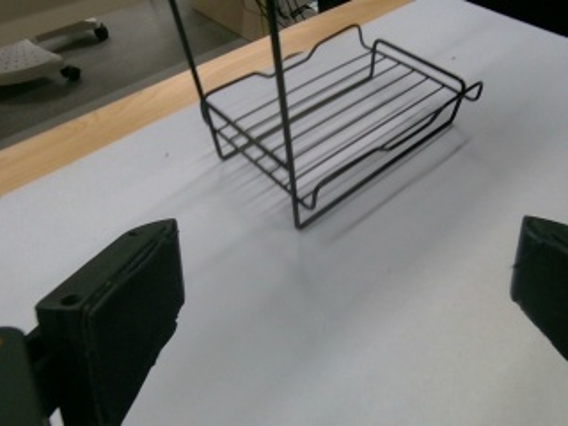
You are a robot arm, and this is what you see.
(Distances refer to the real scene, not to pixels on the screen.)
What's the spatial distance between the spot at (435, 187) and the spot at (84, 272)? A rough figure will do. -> Somewhere around 0.29 m.
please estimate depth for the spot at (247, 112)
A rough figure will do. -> Close to 0.39 m.
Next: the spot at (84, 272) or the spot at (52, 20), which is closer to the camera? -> It's the spot at (84, 272).
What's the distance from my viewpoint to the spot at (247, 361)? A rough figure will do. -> Around 0.23 m.
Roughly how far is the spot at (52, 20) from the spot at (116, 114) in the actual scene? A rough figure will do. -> About 1.01 m.
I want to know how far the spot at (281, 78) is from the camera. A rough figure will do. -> 0.19 m.
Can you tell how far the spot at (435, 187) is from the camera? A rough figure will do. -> I'd say 0.31 m.
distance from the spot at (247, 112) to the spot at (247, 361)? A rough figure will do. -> Straight line: 0.25 m.
